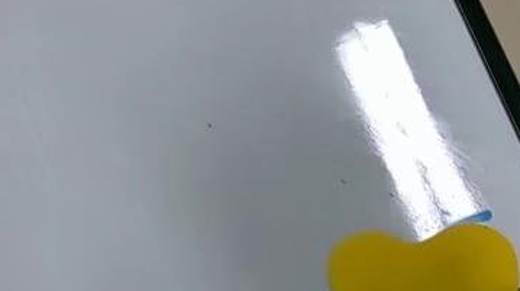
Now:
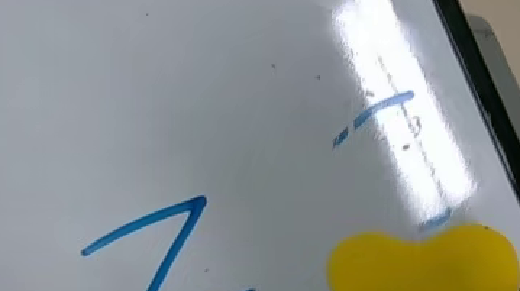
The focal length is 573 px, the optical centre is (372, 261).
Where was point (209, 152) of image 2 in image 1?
[277, 270]
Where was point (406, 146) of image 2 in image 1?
hidden
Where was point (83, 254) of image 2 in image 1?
out of view
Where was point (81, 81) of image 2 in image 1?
[144, 193]
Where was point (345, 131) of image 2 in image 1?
hidden
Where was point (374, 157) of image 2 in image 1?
hidden
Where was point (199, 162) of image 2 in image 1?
[267, 281]
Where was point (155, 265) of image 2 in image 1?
out of view
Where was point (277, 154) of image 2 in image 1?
hidden
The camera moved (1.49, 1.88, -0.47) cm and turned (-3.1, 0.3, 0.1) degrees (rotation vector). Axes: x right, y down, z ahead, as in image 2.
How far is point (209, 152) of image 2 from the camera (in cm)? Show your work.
Same point in image 1: (277, 270)
Lens distortion: small
Without the rotation = (277, 270) rotated by (3.1, -0.3, -0.1) degrees = (274, 239)
Disparity in y = 239 − 152 = 87 px
Pixels from centre = 239 − 261 = -22 px
Depth = (focal length × move down − pixels from centre × move ahead) ÷ disparity = (573 × 1.88 − (-22) × (-0.47)) ÷ 87 = (1077.24 − 10.34) ÷ 87 = 1066.9 ÷ 87 = 12.3 cm
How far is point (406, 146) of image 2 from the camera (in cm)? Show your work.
Same point in image 1: hidden, so can't triangulate
Estimated depth ≈ 11.9 cm
